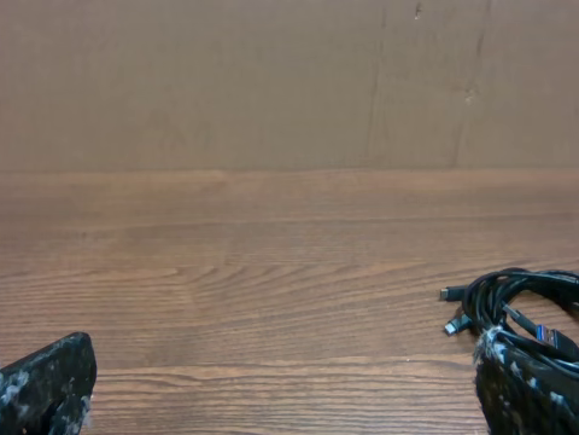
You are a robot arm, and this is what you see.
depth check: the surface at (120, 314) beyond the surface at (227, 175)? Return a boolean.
false

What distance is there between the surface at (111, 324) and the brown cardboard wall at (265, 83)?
It comes to 38.5 cm.

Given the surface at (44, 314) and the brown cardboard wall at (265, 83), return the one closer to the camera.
Pretty sure it's the surface at (44, 314).

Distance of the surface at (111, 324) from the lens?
Approximately 33.2 cm.

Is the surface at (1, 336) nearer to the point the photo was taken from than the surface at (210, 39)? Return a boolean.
true

